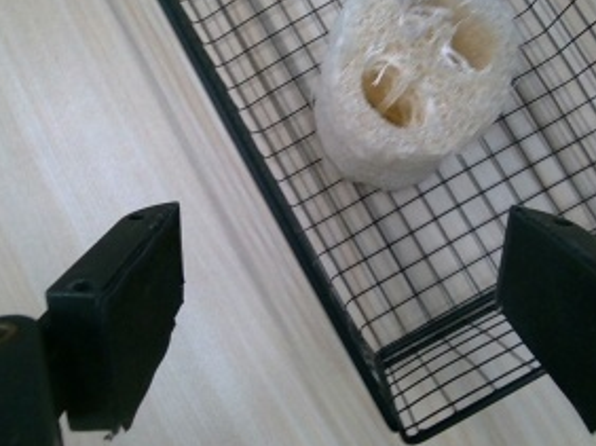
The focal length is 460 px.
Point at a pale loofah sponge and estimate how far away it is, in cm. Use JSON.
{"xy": [419, 66], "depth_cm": 14.2}
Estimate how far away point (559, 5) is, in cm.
21.8
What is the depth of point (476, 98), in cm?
14.3
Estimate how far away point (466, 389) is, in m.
0.21
